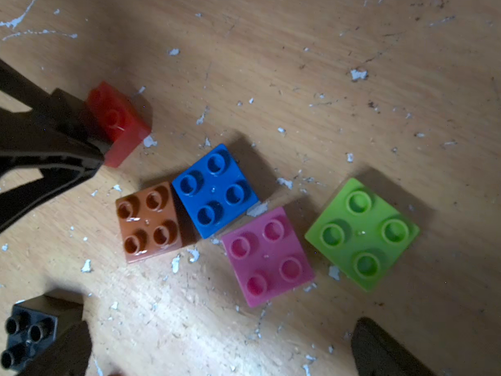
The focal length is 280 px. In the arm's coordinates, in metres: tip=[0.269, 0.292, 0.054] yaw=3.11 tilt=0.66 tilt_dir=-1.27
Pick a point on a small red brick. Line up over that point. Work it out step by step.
Small red brick: pixel (120, 122)
Spot straight below the gripper: (238, 300)
Offset right in the image: about -0.058 m
Offset up in the image: about 0.084 m
Image right, in the arm's axes = (cos(yaw), sin(yaw)) = (cos(3.11), sin(3.11)) = (-1.000, 0.032)
Image up, in the arm's axes = (-sin(yaw), cos(yaw)) = (-0.032, -1.000)
Move = offset right * image right + offset up * image up = -0.058 * (-1.000, 0.032) + 0.084 * (-0.032, -1.000) = (0.055, -0.086) m
New position = tip + move = (0.269, 0.292) + (0.055, -0.086) = (0.324, 0.206) m
Distance to move = sqrt(0.055^2 + (-0.086)^2) = 0.102 m
Already lined up (within 0.02 m)? 0.102 >= 0.02, so no
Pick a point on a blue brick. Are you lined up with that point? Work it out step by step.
Blue brick: pixel (214, 191)
Spot straight below the gripper: (238, 300)
Offset right in the image: about -0.008 m
Offset up in the image: about 0.050 m
Image right, in the arm's axes = (cos(yaw), sin(yaw)) = (cos(3.11), sin(3.11)) = (-1.000, 0.032)
Image up, in the arm's axes = (-sin(yaw), cos(yaw)) = (-0.032, -1.000)
Move = offset right * image right + offset up * image up = -0.008 * (-1.000, 0.032) + 0.050 * (-0.032, -1.000) = (0.006, -0.050) m
New position = tip + move = (0.269, 0.292) + (0.006, -0.050) = (0.275, 0.242) m
Distance to move = sqrt(0.006^2 + (-0.050)^2) = 0.050 m
Lined up (within 0.02 m)? 0.050 >= 0.02, so no
